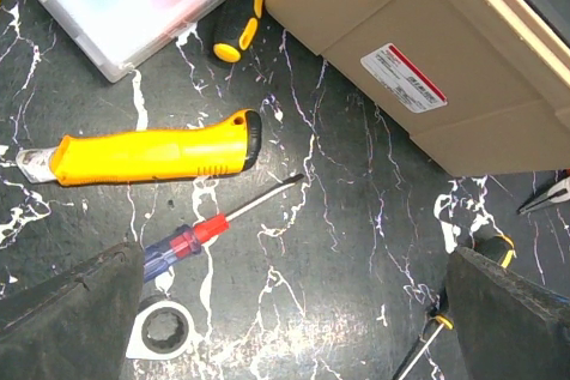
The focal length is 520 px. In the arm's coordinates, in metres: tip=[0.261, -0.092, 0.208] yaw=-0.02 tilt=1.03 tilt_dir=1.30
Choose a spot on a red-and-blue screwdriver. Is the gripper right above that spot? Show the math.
Red-and-blue screwdriver: at (181, 246)
Going straight down, the gripper lands at: (179, 250)
Gap right in the picture ≈ 0.001 m
Gap up in the picture ≈ 0.003 m
Picture right, in the arm's axes = (cos(yaw), sin(yaw)) = (cos(-0.02), sin(-0.02)) = (1.000, -0.020)
Picture up, in the arm's axes = (-sin(yaw), cos(yaw)) = (0.020, 1.000)
Move = gap right × picture right + gap up × picture up = 0.001 × (1.000, -0.020) + 0.003 × (0.020, 1.000) = (0.001, 0.003) m
New position = tip + move = (0.261, -0.092) + (0.001, 0.003) = (0.262, -0.089) m
Distance to move = √(0.001² + 0.003²) = 0.003 m
Lined up (within 0.02 m)? 0.003 < 0.02, so yes
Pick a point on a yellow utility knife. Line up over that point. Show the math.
Yellow utility knife: at (156, 154)
Going straight down, the gripper lands at: (179, 250)
Gap right in the picture ≈ -0.017 m
Gap up in the picture ≈ 0.058 m
Picture right, in the arm's axes = (cos(yaw), sin(yaw)) = (cos(-0.02), sin(-0.02)) = (1.000, -0.020)
Picture up, in the arm's axes = (-sin(yaw), cos(yaw)) = (0.020, 1.000)
Move = gap right × picture right + gap up × picture up = -0.017 × (1.000, -0.020) + 0.058 × (0.020, 1.000) = (-0.016, 0.058) m
New position = tip + move = (0.261, -0.092) + (-0.016, 0.058) = (0.245, -0.034) m
Distance to move = √((-0.016)² + 0.058²) = 0.060 m
Lined up before moving (within 0.02 m)? 0.060 ≥ 0.02, so no
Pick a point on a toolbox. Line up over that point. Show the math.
Toolbox: at (565, 76)
Going straight down, the gripper lands at: (179, 250)
Gap right in the picture ≈ 0.138 m
Gap up in the picture ≈ 0.079 m
Picture right, in the arm's axes = (cos(yaw), sin(yaw)) = (cos(-0.02), sin(-0.02)) = (1.000, -0.020)
Picture up, in the arm's axes = (-sin(yaw), cos(yaw)) = (0.020, 1.000)
Move = gap right × picture right + gap up × picture up = 0.138 × (1.000, -0.020) + 0.079 × (0.020, 1.000) = (0.140, 0.076) m
New position = tip + move = (0.261, -0.092) + (0.140, 0.076) = (0.401, -0.016) m
Distance to move = √(0.140² + 0.076²) = 0.159 m
Lined up before moving (within 0.02 m)? 0.159 ≥ 0.02, so no
